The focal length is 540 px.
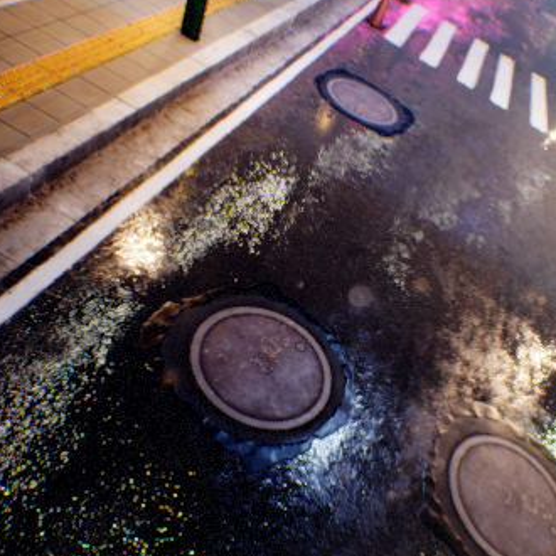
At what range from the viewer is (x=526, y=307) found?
5508 millimetres

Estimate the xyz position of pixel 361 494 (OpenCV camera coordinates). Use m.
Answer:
(0.55, 1.41, 3.33)

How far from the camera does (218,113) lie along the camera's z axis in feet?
19.5

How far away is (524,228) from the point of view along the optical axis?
6746mm

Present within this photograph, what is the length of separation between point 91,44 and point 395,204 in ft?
11.3

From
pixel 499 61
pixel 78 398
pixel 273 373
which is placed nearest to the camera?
pixel 78 398

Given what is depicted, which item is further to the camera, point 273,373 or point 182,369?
point 273,373

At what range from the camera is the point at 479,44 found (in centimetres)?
1193

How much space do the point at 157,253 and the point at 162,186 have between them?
838 millimetres

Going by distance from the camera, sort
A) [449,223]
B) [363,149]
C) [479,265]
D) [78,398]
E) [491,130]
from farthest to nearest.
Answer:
[491,130]
[363,149]
[449,223]
[479,265]
[78,398]

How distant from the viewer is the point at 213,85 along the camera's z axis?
249 inches

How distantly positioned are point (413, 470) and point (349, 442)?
50 centimetres

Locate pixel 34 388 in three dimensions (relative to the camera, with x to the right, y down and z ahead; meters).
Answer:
(-1.38, 0.65, 3.14)

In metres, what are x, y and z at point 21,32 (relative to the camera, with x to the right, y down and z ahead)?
(-2.30, -2.18, 5.28)

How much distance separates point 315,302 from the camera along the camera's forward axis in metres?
4.45

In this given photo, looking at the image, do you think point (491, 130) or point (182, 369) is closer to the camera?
point (182, 369)

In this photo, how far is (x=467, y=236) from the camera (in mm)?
6083

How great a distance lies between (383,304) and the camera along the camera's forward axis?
474 cm

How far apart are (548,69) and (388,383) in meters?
11.8

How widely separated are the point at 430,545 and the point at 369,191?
3815 mm

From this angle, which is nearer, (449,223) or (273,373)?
(273,373)

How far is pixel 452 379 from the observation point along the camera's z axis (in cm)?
436

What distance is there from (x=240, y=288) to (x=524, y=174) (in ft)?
18.6
